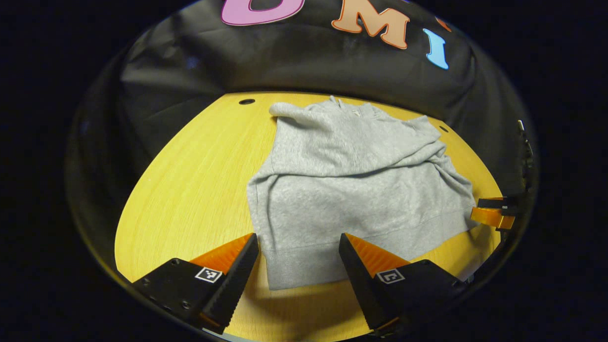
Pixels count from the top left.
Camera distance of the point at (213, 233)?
15.3 centimetres
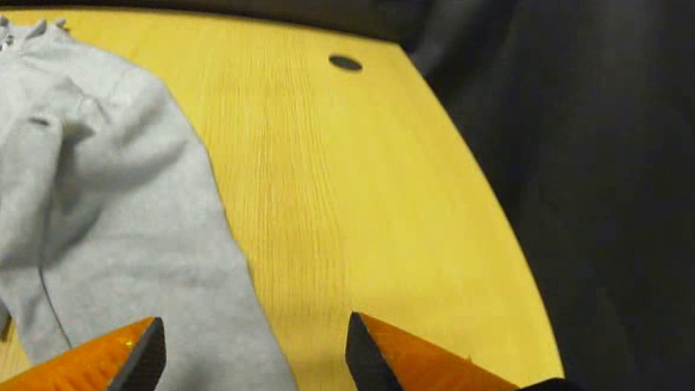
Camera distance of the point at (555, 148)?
55.0 centimetres
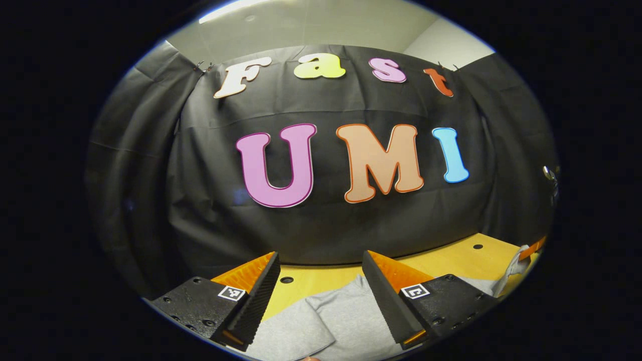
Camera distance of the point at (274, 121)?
55.2 centimetres
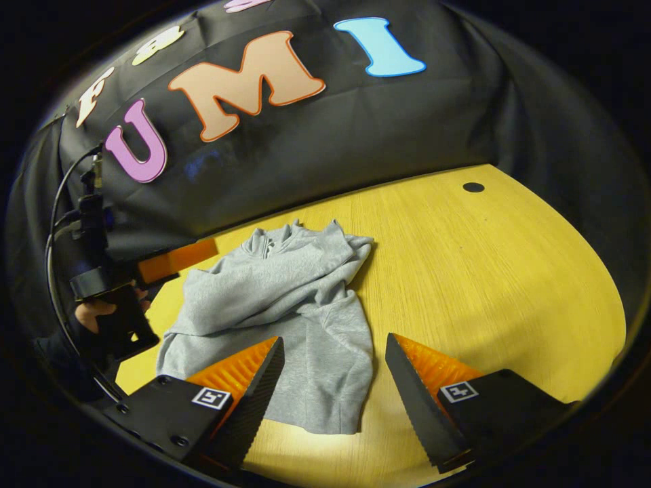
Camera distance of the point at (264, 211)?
65.2 centimetres
